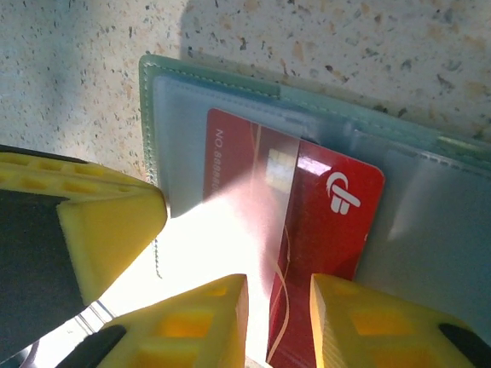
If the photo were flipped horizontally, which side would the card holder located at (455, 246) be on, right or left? left
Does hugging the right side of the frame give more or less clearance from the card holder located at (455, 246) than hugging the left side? less
